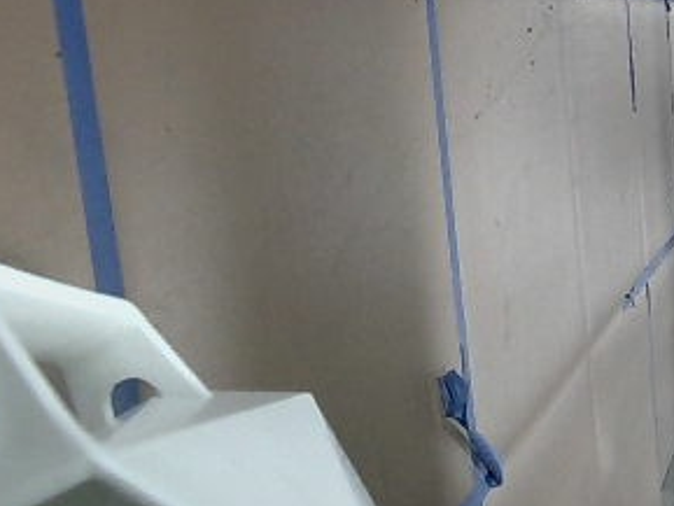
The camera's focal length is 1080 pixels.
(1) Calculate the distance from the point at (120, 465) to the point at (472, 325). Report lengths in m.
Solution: 0.335
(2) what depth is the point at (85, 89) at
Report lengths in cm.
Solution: 24.0
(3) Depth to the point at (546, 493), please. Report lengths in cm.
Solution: 59.3
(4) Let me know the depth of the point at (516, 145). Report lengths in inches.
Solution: 22.2
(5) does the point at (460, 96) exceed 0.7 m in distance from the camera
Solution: No.
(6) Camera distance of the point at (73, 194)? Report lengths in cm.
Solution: 23.4
